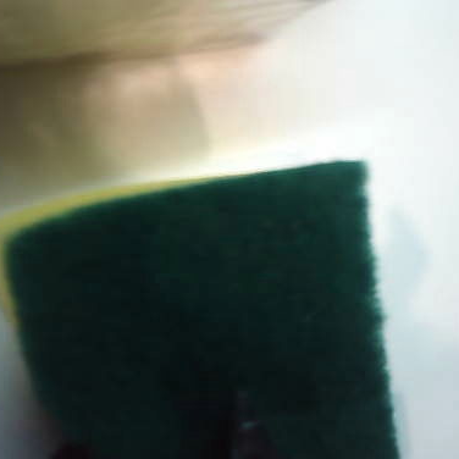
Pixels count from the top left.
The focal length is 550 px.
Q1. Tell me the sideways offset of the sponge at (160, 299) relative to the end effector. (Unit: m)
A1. left 0.002 m

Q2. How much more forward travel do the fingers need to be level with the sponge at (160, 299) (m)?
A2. 0.005 m

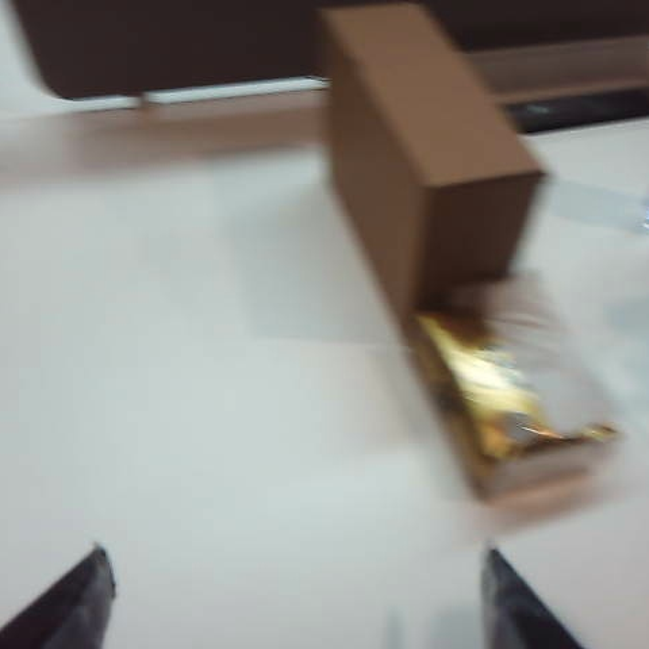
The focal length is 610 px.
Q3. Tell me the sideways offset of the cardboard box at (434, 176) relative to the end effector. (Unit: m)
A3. right 0.058 m

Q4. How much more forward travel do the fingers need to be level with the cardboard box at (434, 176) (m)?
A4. 0.336 m

